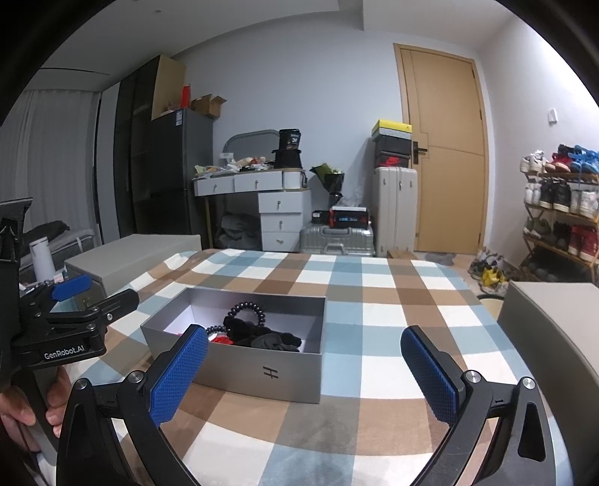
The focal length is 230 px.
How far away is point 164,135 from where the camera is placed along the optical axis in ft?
5.27

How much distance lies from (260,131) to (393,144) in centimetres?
120.8

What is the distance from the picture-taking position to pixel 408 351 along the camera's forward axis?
94 millimetres

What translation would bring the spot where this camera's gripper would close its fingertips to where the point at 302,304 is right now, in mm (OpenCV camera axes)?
(-5, 14, 125)

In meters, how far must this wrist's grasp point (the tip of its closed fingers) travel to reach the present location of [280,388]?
0.09

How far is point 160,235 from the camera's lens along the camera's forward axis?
2.253 ft

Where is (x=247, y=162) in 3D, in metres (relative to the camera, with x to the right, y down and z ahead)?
(-0.475, -0.791, 1.725)

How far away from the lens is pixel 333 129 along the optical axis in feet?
5.94

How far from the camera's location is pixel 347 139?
71.56 inches

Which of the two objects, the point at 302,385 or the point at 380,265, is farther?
the point at 380,265

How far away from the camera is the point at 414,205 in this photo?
1.43 metres

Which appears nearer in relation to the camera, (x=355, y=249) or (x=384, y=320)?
(x=384, y=320)

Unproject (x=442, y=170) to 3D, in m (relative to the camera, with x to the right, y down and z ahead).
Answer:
(1.249, -0.817, 1.725)

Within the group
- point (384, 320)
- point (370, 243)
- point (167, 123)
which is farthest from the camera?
point (167, 123)

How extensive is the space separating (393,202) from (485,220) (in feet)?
3.94

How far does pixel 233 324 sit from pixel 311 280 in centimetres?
24.7

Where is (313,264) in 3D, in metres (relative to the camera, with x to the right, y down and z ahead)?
(0.018, 0.011, 0.532)

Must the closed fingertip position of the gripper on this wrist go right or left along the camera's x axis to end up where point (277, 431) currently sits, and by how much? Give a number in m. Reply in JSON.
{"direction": "left", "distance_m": 0.024}

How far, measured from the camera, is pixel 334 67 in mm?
1593

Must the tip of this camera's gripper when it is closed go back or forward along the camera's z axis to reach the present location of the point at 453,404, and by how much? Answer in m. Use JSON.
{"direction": "back", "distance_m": 0.076}

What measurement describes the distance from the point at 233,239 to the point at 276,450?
193.1 cm

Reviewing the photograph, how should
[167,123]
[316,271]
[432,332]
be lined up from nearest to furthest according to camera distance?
[432,332]
[316,271]
[167,123]

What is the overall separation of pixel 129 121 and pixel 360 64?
2.51 metres

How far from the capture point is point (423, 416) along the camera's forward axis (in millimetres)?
149

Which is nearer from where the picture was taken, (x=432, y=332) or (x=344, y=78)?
(x=432, y=332)

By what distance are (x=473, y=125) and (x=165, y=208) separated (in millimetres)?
3052

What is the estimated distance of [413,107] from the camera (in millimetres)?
1590
